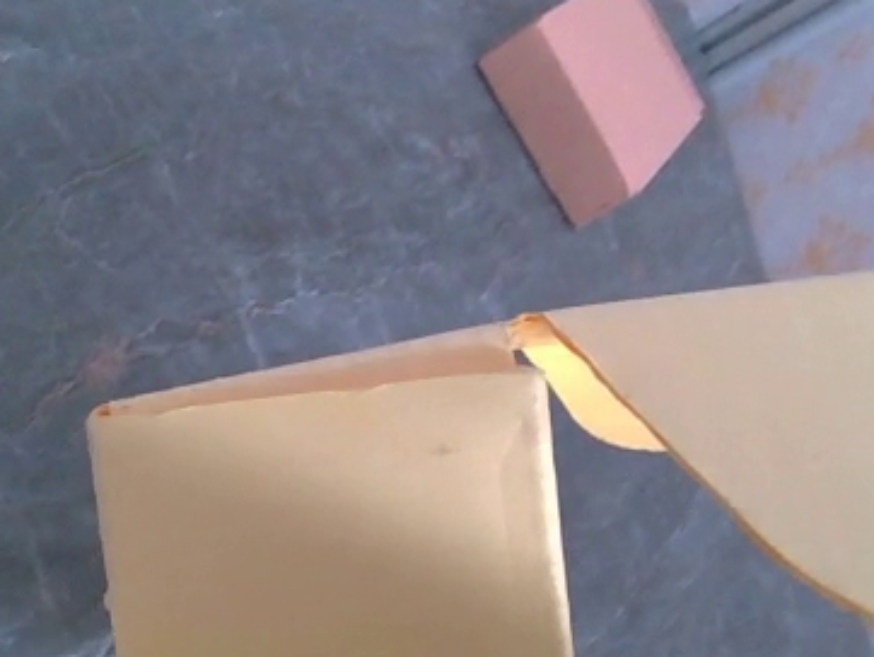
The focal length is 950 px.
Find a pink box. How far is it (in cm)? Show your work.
Pixel: (592, 85)
Endpoints: (551, 13), (649, 179)
Apparent size = sqrt((649 - 551)^2 + (179 - 13)^2) = 193 px
True size ≈ 10.0 cm
Distance = focal length * true size / apparent size = 950 * 10.0 / 193 = 49.2 cm
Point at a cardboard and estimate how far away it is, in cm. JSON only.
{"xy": [329, 532], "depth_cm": 7.8}
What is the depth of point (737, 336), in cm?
7.6
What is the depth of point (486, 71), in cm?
49.5
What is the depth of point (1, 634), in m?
0.249
